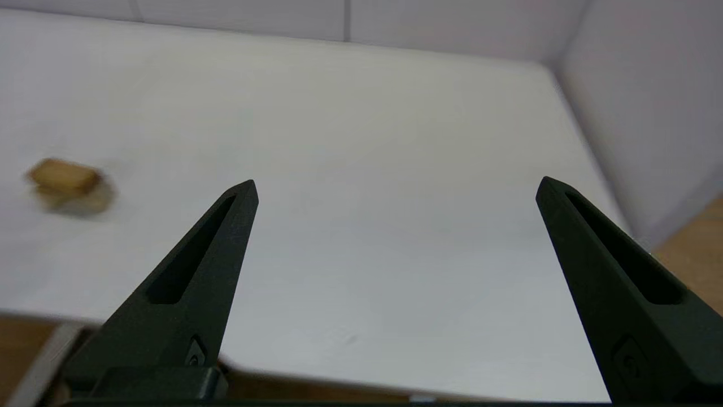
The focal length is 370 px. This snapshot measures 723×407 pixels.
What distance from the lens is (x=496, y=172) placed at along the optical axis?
0.448 metres

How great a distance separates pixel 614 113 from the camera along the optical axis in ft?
1.575

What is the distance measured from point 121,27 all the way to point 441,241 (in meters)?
0.730

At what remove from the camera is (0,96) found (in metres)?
0.500

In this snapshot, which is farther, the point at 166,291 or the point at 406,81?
the point at 406,81

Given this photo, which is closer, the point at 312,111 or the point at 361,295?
the point at 361,295

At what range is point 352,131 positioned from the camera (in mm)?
491

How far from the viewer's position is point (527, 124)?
1.743 ft

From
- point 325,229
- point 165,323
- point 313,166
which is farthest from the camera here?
point 313,166

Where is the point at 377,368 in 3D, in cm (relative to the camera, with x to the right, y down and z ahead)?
(1.1, 12.2, 27.6)

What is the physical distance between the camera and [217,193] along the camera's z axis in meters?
0.396

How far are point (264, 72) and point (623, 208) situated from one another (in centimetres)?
54.7

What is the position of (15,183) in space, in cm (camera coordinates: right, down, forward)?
(-37.2, -2.5, 38.8)

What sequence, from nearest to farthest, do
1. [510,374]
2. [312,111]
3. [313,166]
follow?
[510,374]
[313,166]
[312,111]

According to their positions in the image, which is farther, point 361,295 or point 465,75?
point 465,75

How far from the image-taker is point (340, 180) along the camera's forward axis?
1.387ft

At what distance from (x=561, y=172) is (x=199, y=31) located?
0.675 metres

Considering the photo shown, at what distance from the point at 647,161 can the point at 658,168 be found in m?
0.022

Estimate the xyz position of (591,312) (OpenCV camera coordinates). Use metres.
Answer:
(0.058, 0.027, 0.092)

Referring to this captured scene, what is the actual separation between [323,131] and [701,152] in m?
0.402

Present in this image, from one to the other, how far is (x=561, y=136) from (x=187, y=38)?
0.658m

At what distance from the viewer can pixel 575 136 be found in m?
0.516

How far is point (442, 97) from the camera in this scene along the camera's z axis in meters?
0.569
